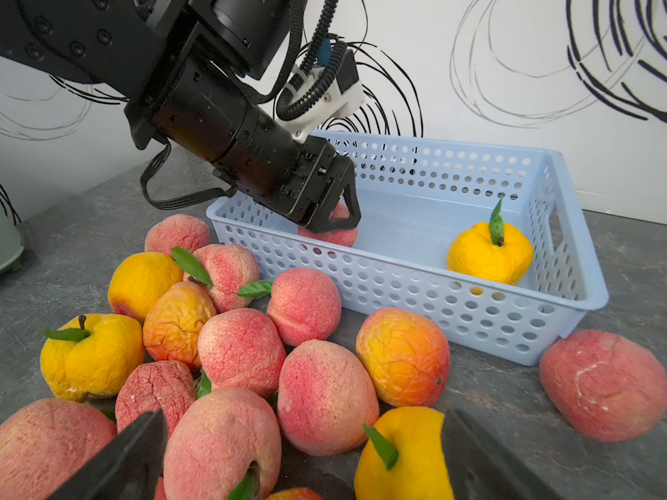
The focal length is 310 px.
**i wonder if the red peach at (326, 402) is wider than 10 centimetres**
nope

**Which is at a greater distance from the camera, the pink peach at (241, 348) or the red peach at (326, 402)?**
the pink peach

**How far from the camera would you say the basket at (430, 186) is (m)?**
0.446 metres

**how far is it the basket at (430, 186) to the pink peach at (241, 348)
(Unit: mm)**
356 millimetres

